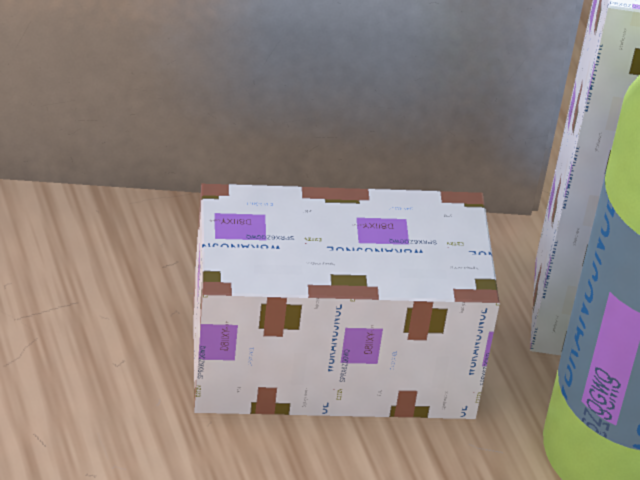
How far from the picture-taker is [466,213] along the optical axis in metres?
0.918

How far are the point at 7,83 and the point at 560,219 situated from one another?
0.263 metres

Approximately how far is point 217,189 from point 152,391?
93 mm

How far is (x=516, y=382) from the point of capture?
3.116ft

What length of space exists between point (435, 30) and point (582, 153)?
0.356 feet

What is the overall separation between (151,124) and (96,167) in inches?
1.52

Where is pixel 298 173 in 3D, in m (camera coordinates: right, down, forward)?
(-0.010, -0.032, 1.013)

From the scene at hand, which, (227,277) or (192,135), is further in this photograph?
(192,135)

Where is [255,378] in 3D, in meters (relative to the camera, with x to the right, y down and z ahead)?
(-0.027, 0.059, 0.905)

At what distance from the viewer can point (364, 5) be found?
943 millimetres

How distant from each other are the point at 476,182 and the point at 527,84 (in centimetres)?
6.4

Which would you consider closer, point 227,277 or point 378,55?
point 227,277

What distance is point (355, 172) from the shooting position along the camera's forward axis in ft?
3.320

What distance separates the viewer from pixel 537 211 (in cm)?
103.3

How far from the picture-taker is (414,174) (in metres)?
1.013

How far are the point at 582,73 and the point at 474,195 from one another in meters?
0.072

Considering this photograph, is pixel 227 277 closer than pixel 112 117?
Yes

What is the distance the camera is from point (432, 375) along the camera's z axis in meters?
0.910

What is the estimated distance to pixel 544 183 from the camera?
1.049 m

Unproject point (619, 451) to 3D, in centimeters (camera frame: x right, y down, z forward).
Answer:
(12.3, 8.7, 87.7)

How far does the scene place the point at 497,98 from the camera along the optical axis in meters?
0.980
